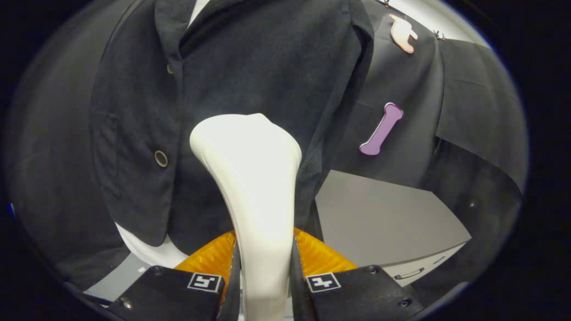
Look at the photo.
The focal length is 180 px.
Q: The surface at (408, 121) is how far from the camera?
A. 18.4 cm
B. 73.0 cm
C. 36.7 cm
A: B.
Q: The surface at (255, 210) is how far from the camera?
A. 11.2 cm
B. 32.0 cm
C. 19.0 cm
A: A.
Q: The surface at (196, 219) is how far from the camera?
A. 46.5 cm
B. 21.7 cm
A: B.
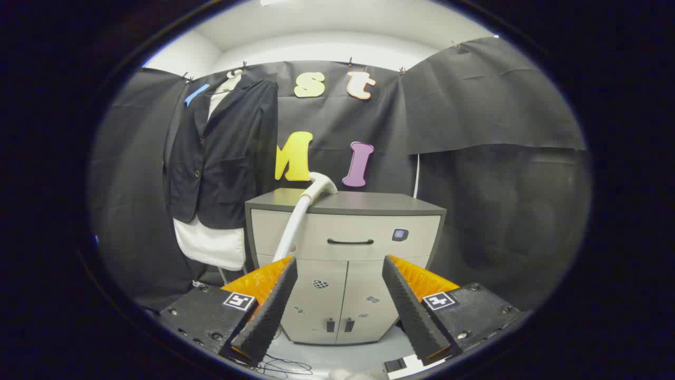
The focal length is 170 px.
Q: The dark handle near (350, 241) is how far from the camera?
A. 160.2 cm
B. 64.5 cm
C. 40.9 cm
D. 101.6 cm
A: C.
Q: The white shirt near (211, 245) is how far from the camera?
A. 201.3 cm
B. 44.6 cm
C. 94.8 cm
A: B.
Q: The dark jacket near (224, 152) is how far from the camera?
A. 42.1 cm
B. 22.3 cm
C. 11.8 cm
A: A.
